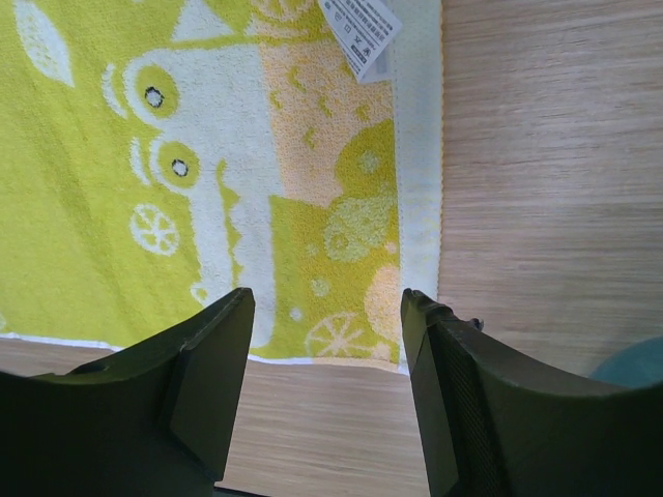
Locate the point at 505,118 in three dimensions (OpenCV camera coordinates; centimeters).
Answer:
(7.1, -5.3, 16.5)

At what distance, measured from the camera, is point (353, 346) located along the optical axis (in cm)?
25.0

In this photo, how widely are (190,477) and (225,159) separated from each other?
0.151m

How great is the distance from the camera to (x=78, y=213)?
246 mm

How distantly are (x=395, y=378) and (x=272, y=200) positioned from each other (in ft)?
0.451

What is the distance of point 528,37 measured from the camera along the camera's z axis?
0.490 feet

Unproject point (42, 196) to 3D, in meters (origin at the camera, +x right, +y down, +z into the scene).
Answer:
(-0.177, -0.032, 0.245)

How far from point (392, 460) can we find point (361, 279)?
167 millimetres

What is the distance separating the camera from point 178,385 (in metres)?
0.079

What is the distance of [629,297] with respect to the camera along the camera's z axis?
0.193m

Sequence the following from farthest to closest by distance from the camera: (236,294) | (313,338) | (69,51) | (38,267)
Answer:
(38,267) > (313,338) > (69,51) > (236,294)

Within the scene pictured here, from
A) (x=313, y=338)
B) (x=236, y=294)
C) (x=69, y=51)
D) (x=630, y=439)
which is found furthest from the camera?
(x=313, y=338)

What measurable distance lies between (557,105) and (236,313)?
145mm

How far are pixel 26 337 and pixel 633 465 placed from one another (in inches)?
15.99

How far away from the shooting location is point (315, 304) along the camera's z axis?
238 mm

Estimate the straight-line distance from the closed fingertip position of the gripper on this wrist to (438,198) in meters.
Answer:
0.075

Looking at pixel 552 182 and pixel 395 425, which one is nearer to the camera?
pixel 552 182

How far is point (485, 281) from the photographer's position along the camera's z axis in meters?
0.206

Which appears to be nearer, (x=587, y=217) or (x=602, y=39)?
(x=602, y=39)

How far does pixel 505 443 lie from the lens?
0.064m

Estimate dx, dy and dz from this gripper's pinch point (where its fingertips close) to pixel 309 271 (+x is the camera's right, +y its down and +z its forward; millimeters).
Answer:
(-10, -5, 77)

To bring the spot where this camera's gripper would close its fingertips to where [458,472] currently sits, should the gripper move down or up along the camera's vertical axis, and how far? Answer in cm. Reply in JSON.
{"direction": "down", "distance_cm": 3.0}

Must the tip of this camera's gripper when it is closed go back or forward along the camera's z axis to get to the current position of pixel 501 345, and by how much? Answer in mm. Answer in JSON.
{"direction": "back", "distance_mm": 55}

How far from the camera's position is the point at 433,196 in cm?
18.6

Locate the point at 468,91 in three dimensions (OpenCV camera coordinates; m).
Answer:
(0.055, -0.063, 0.163)

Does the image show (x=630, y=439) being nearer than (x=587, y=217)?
Yes

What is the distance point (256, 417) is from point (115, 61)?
10.14 inches
